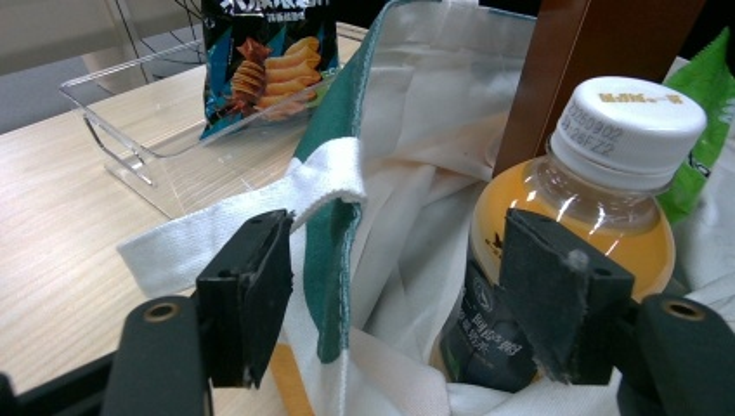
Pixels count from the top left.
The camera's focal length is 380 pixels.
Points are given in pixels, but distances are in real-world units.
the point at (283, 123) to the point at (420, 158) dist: 5.2 in.
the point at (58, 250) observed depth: 10.5 in.
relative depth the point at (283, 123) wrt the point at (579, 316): 11.0 in.
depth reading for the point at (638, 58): 6.6 in.
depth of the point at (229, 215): 4.7 in.
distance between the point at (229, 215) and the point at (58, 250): 9.2 in.
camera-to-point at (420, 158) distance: 11.7 in.
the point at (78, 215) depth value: 11.6 in.
